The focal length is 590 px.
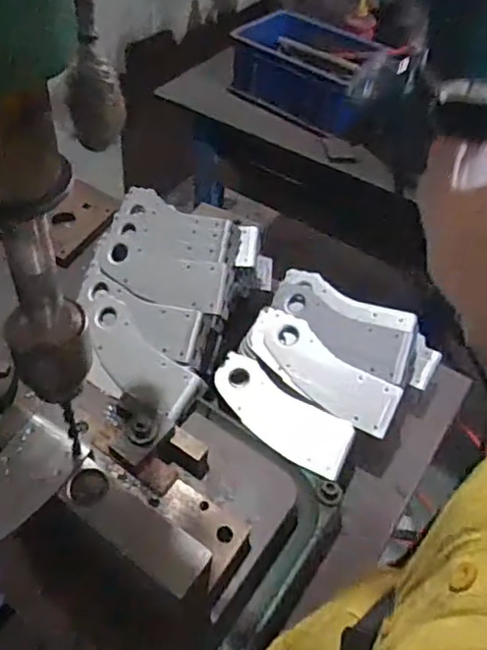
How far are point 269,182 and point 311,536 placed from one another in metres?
0.94

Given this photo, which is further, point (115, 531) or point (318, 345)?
point (318, 345)

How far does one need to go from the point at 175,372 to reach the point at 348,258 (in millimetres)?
885

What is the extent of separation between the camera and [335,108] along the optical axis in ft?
3.75

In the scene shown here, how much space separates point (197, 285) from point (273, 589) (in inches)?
12.63

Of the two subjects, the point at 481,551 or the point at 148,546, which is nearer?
the point at 481,551

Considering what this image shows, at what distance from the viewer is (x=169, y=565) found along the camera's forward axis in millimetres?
448

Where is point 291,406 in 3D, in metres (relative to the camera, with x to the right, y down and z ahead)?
(0.050, 0.090, 0.705)

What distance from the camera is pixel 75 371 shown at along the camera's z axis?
0.38 m

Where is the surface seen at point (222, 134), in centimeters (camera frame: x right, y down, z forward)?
(-5.1, -42.7, 129.3)

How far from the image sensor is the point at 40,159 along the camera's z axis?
0.26 meters

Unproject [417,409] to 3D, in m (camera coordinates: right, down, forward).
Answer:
(0.211, 0.101, 0.788)

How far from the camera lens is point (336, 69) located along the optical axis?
114.3 centimetres

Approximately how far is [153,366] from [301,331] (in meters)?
0.19

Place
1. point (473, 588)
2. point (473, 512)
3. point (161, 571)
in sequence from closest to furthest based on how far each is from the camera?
point (473, 588) → point (473, 512) → point (161, 571)

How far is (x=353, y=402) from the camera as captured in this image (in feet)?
2.29

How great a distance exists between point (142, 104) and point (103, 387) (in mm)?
807

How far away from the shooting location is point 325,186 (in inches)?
53.83

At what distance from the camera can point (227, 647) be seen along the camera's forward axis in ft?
1.81

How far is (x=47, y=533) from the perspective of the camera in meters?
0.53

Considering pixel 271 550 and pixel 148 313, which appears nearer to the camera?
pixel 271 550

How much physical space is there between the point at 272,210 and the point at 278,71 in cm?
34.8

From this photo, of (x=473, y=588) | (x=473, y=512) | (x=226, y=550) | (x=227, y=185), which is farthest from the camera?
(x=227, y=185)
